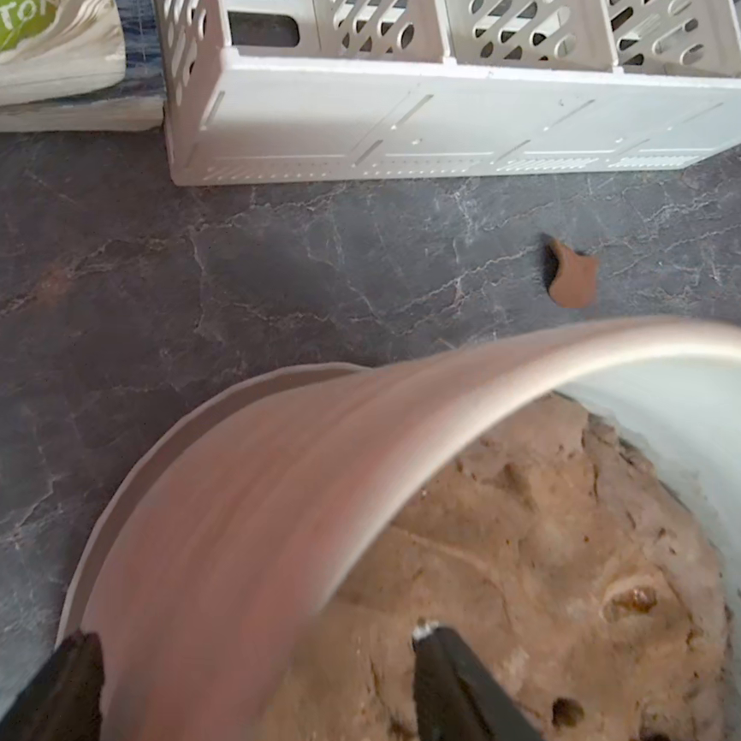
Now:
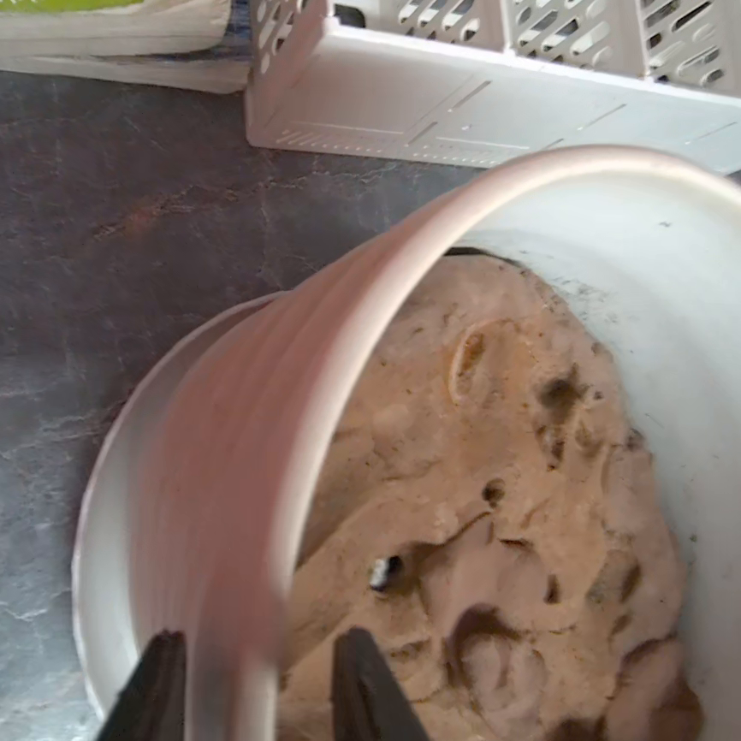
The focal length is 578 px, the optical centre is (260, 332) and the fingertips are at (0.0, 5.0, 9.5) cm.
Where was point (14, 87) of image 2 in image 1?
out of view
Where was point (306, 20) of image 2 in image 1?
[206, 51]
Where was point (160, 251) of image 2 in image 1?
[79, 319]
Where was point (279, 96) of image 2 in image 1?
[194, 133]
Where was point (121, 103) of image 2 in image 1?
[20, 156]
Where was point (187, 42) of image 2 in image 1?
[84, 82]
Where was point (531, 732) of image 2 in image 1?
out of view
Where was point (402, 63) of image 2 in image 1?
[325, 89]
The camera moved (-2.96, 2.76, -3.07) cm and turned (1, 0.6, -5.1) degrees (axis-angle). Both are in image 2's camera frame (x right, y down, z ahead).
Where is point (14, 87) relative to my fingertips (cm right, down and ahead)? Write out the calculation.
In image 1: out of view, so can't triangulate
Depth ≈ 25.3 cm
Right of the camera ≈ -10.8 cm
Down from the camera ≈ -10.1 cm
Offset = (right, down, depth) − fingertips = (-10.8, -10.1, 25.3) − (0.0, 5.0, 9.5) = (-10.8, -15.1, 15.8) cm
Is that point where the fingertips would close? no
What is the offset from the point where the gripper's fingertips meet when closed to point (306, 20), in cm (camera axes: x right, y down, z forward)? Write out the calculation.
In image 1: (206, 51)
Lens distortion: small
Corrected for the turn = (206, 51) rotated by (-1, -0.6, 5.1) degrees = (225, 59)
Disparity in x = 225 − 306 = -81 px
Pixels from centre = 225 − 260 = -35 px
Depth = (focal length × move right − pixels from centre × move ahead) ÷ disparity = (578 × (-2.96) − (-35) × (-3.07)) ÷ (-81) = (-1710.88 − 107.45) ÷ (-81) = -1818.33 ÷ (-81) = 22.4 cm
Right of the camera ≈ 1.8 cm
Down from the camera ≈ -11.3 cm
Offset = (right, down, depth) − fingertips = (1.8, -11.3, 22.4) − (0.0, 5.0, 9.5) = (1.8, -16.3, 12.9) cm
Is that point where the fingertips would close? no
